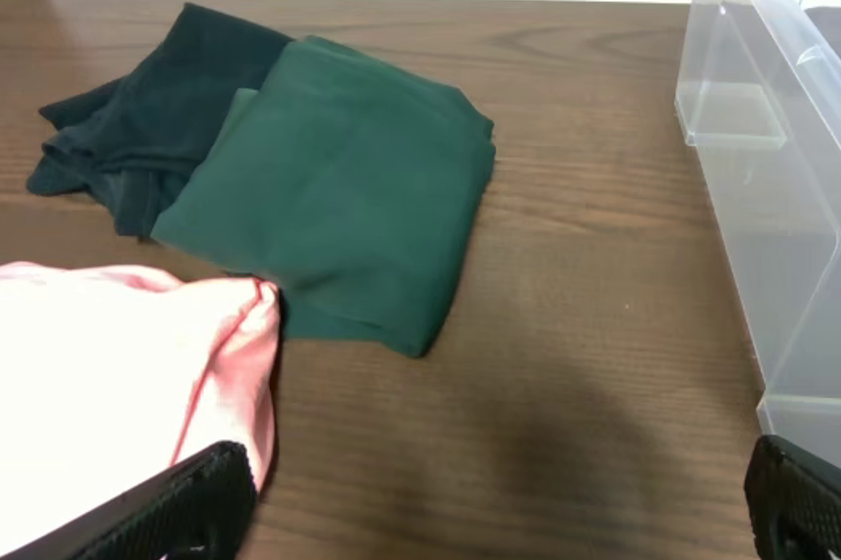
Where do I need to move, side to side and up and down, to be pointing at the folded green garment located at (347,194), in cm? Left 6.5 cm / up 0.2 cm.
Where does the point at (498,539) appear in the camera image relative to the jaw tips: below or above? Below.
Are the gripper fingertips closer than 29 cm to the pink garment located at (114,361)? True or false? True.
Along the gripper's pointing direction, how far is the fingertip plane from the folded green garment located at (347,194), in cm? About 16.6 cm.
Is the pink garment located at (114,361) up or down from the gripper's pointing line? Down.
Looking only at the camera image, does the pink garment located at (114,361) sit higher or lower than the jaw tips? Higher.
